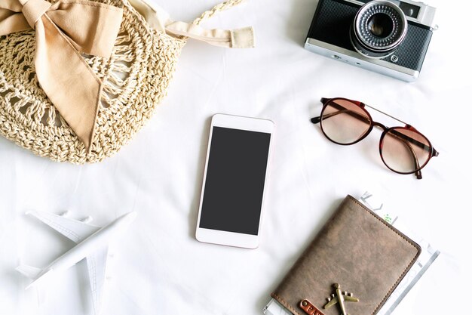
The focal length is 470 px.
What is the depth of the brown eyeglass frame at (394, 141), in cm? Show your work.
Endpoints: (320, 99), (437, 155)
Actual span ≈ 18.1 cm
Span in the image = √((437 − 320)² + (155 − 99)²) = 130 px
Depth = focal length × actual span / span in the image = 470 × 18.1 / 130 = 65.4 cm
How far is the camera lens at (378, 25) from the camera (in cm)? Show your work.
Endpoints: (367, 25), (393, 25)
Actual span ≈ 3.5 cm
Span in the image = 393 − 367 = 26 px
Depth = focal length × actual span / span in the image = 470 × 3.5 / 26 = 63.3 cm
